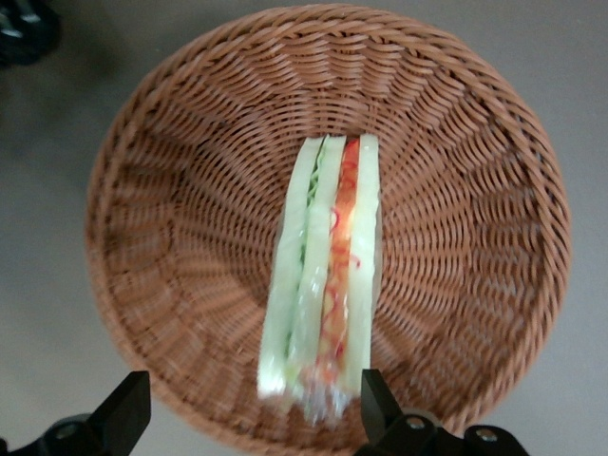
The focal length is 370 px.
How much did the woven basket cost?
Can't tell from the photo.
camera to the basket near (171, 228) distance pls
(in centimeters) Tell me briefly.
The basket near (171, 228) appears at a camera distance of 26cm.
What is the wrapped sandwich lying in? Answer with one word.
Basket
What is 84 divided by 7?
84 divided by 7 is 12.
The point at (429, 352) is how far from the basket near (171, 228)? (in centimeters) Answer in a sentence.
The segment joining the basket near (171, 228) and the point at (429, 352) has a length of 21cm.
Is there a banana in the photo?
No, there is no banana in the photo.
The point at (105, 183) — depth? (in centimeters) Tell me briefly.
The point at (105, 183) lies at roughly 22cm from the camera.
I need to know: is the point at (429, 352) over 61cm from the camera?
no
